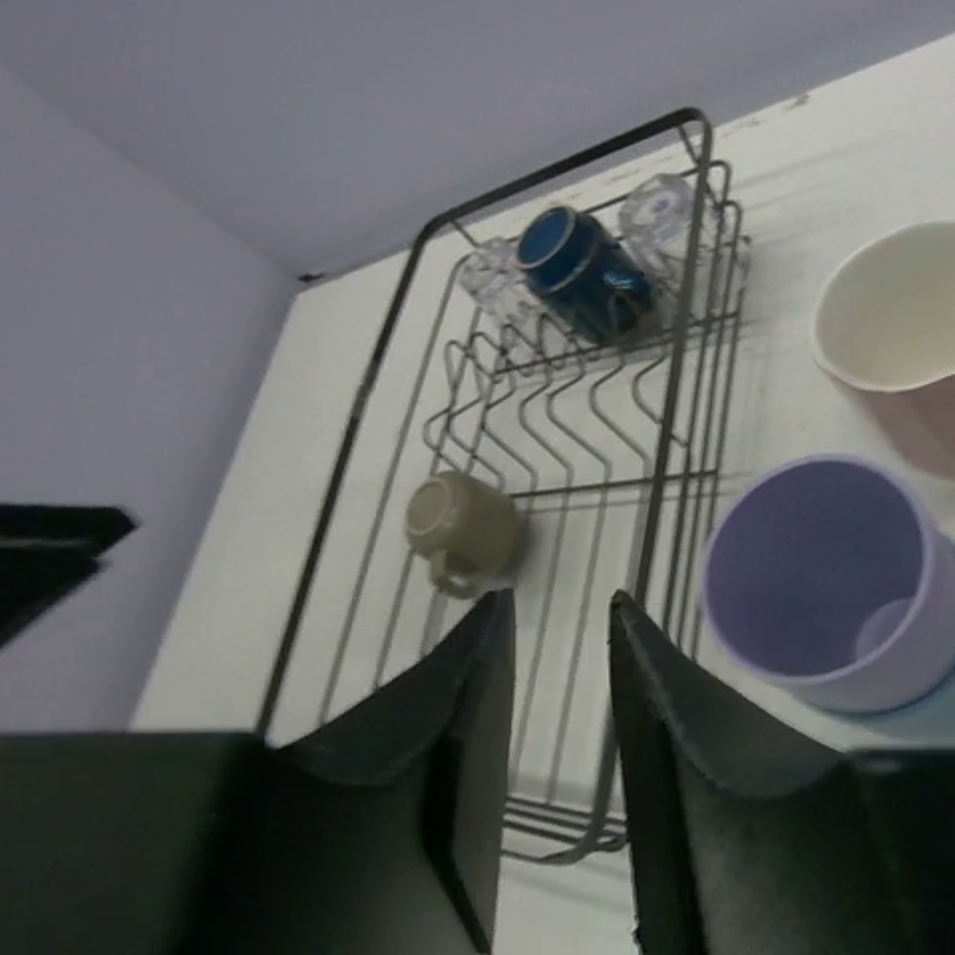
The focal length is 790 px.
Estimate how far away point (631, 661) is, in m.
0.106
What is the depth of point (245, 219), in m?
0.906
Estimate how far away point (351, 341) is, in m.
0.821
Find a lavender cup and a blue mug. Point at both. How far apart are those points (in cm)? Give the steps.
Lavender cup: at (836, 591), depth ~ 31.6 cm
Blue mug: at (579, 269), depth ~ 48.5 cm
Gap in the image plane ~ 20.4 cm
Depth gap = 48.5 - 31.6 = 16.9 cm
Straight-line distance = sqrt(gap in the image plane**2 + depth gap**2) = sqrt(20.4**2 + 16.9**2) = 26.5 cm
